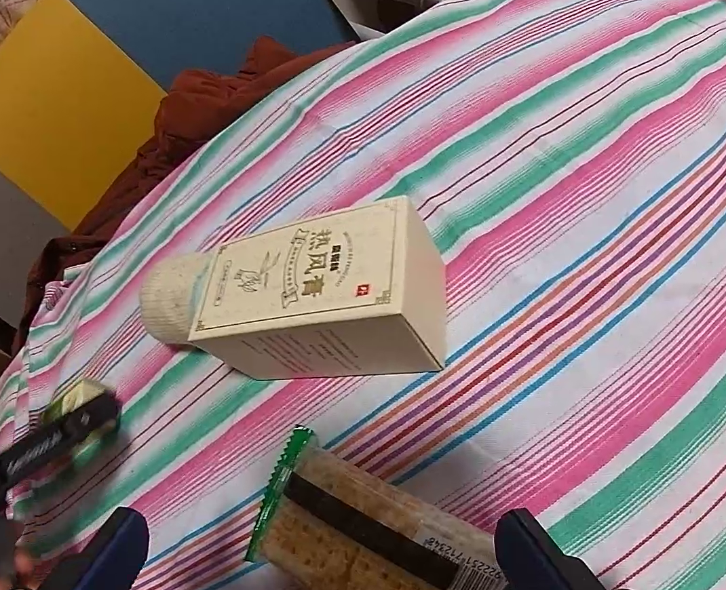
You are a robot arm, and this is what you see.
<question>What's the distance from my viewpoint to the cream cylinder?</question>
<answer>20.3 centimetres</answer>
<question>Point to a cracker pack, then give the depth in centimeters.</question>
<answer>[383, 583], 11.2 centimetres</answer>
